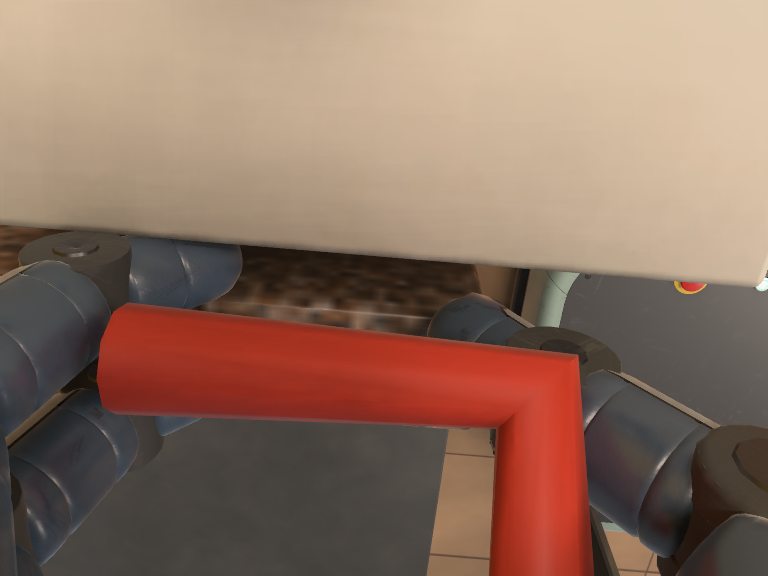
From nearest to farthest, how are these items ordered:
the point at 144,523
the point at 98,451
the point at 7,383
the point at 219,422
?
the point at 7,383 → the point at 98,451 → the point at 219,422 → the point at 144,523

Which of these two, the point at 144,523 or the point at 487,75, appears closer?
the point at 487,75

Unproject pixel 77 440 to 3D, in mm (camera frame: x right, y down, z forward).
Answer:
(-46, 23, 96)

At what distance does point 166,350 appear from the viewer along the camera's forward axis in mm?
84

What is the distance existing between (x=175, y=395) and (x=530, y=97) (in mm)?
66

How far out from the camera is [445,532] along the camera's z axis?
1450mm

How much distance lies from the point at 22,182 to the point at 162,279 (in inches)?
1.04

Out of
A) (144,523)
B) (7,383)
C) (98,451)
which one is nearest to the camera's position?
(7,383)

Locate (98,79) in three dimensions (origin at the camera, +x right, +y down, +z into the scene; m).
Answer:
(-0.042, -0.031, 0.094)

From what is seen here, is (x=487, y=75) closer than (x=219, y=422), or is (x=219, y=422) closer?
(x=487, y=75)

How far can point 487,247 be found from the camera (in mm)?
104

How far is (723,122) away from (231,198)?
0.248 feet

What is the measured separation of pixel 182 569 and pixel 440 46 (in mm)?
604

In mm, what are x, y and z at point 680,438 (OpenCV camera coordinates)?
(40, 20, 86)

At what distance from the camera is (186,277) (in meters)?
0.109

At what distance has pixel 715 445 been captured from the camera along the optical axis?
0.270ft

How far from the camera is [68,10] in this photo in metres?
0.090

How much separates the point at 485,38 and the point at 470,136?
1.4cm

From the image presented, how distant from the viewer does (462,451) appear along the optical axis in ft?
4.419

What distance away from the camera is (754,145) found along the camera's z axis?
96 mm

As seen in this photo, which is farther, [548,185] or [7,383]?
[548,185]

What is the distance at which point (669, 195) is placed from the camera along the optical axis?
0.326 ft
